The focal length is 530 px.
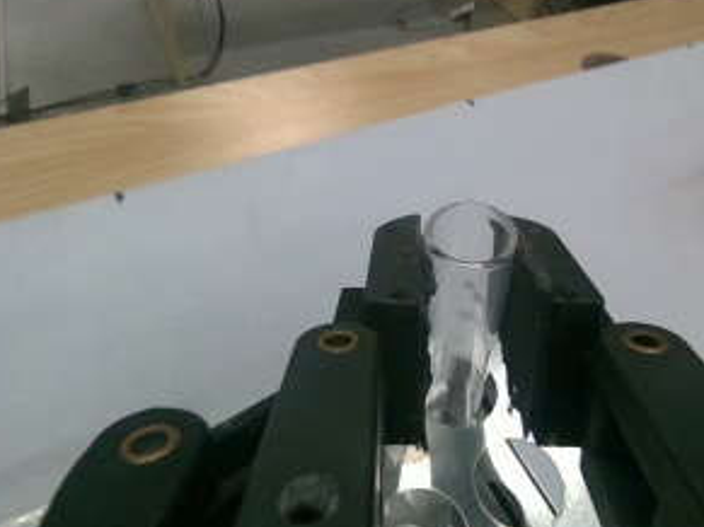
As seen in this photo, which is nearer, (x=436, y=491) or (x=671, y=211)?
(x=436, y=491)

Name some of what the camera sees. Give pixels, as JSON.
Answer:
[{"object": "clear tube", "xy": [468, 281]}]

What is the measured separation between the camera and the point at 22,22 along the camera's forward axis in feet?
5.584

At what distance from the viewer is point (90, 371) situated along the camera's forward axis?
7.95 inches

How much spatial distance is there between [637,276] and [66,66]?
171.5cm

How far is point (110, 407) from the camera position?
19.4 cm

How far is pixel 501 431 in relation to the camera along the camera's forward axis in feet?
0.310

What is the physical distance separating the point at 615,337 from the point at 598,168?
0.238 m

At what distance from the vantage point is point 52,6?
70.09 inches

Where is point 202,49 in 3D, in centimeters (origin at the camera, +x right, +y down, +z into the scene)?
(-43.5, -62.8, 157.4)

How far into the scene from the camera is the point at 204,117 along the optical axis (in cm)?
33.1

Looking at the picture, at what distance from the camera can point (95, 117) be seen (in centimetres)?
32.9

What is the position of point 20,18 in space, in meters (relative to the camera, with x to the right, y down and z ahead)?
(-1.024, -0.765, 1.722)

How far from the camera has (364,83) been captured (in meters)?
0.357

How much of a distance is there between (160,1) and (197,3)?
0.376ft

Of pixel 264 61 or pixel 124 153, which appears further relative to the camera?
pixel 264 61

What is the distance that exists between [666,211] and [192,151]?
0.263 meters

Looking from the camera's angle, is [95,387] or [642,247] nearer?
[95,387]
